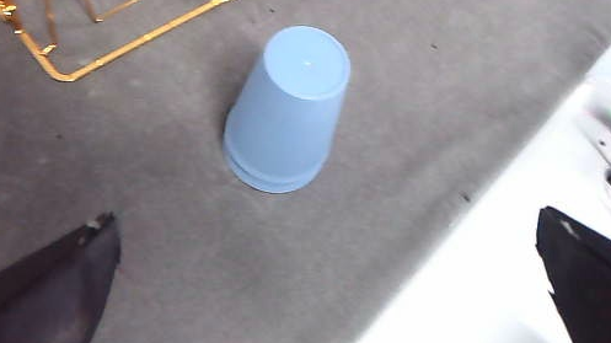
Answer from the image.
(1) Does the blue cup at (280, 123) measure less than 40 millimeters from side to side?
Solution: No
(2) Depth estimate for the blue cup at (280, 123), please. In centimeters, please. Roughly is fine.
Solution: 37 centimeters
